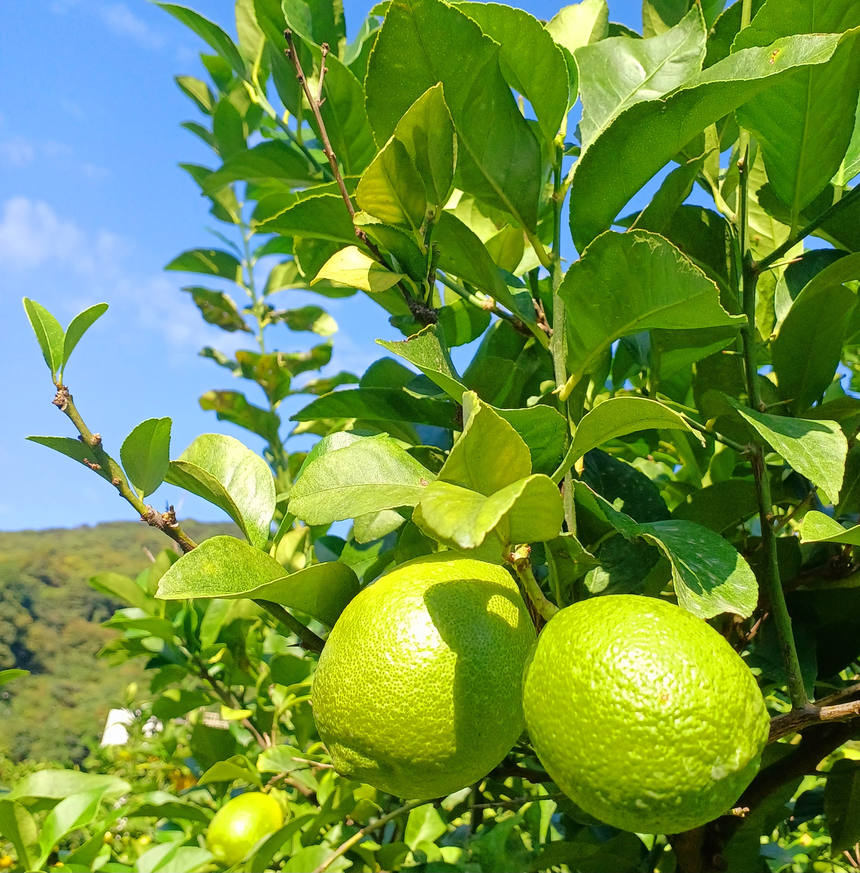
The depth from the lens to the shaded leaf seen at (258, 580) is 31.8 centimeters.
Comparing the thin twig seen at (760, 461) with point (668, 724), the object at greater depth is the thin twig seen at (760, 461).
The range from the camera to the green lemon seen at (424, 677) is 28.6 centimeters.
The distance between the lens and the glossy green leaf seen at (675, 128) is 32.2 centimeters.
